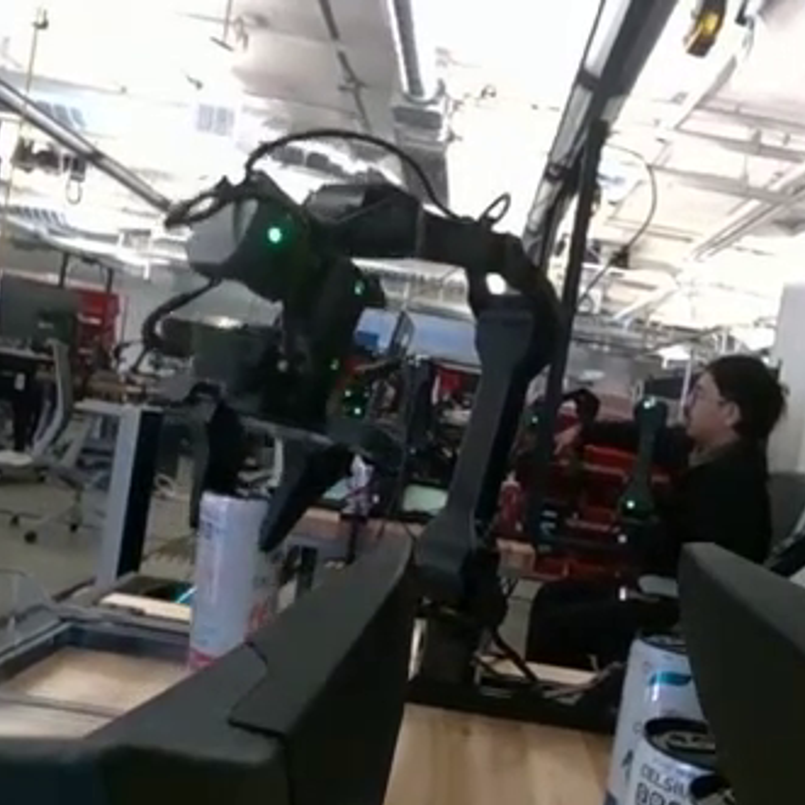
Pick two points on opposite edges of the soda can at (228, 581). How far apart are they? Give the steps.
True span ≈ 5.2 cm
Edge pixels: (196, 580), (276, 584)
Span in the image = √((276 − 196)² + (584 − 580)²) = 80 px
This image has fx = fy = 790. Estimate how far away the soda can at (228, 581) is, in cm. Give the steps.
Distance = focal length × true span ÷ span in the image = 790 × 5.2 ÷ 80 = 51.4 cm
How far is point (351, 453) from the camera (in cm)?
52.4
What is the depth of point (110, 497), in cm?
353.0
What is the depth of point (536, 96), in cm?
406.0
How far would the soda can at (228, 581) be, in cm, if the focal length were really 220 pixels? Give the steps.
Distance = focal length × true span ÷ span in the image = 220 × 5.2 ÷ 80 = 14.3 cm
